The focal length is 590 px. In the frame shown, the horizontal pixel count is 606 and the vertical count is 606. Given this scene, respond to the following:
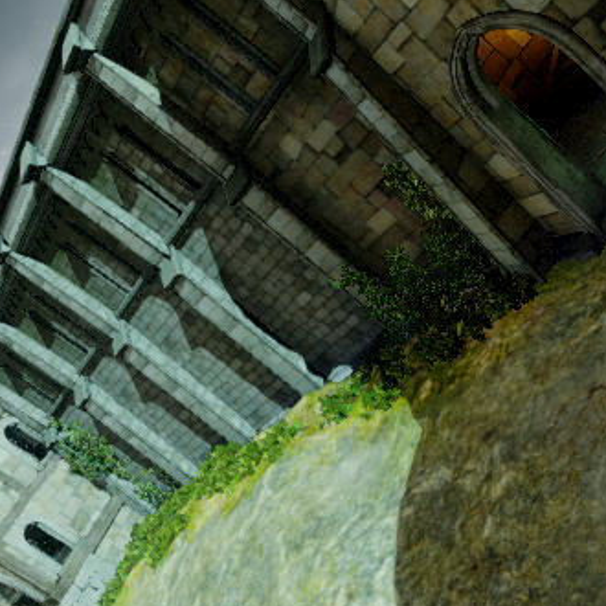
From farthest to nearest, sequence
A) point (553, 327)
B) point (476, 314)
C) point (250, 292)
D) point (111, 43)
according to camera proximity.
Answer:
point (250, 292), point (111, 43), point (476, 314), point (553, 327)

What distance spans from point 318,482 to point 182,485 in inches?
399

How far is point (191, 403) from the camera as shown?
18.1 metres

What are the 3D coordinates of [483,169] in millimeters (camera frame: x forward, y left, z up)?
(10040, -3098, 2302)

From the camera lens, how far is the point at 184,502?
62.8 feet

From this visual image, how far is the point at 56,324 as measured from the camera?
19.1 metres

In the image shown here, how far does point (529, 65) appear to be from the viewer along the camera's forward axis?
15.1m

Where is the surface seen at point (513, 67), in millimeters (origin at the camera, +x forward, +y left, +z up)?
(15038, -5431, 6128)

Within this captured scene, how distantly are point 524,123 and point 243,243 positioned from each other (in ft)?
24.6

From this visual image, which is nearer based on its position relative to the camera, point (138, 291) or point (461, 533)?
point (461, 533)

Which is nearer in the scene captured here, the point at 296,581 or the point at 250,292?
the point at 296,581

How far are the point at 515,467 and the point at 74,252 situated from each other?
44.9ft

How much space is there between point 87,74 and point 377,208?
713 cm

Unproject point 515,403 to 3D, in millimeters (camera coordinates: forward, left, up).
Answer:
(8682, -3085, -1439)

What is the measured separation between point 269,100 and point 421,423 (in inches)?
283

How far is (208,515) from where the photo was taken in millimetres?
16441

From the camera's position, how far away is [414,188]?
12.2 metres

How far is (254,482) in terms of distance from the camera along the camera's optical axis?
1491cm

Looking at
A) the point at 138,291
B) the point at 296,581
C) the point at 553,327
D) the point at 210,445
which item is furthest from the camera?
the point at 210,445

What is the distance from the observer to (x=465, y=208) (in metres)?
10.2

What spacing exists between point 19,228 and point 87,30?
254 inches

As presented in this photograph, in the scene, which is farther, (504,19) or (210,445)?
(210,445)

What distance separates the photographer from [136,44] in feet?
40.7
